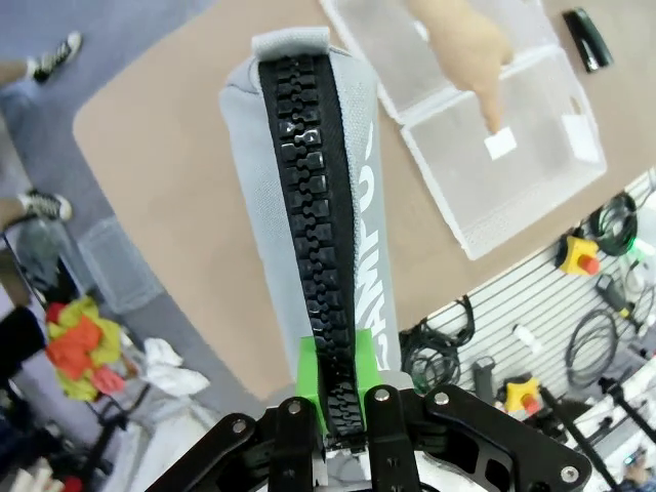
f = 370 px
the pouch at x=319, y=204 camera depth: 12 centimetres
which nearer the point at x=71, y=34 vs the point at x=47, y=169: the point at x=71, y=34
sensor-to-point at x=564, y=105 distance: 48 centimetres
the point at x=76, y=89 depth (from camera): 119 centimetres
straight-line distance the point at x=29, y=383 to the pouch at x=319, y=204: 257 centimetres
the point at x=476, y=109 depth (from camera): 50 centimetres
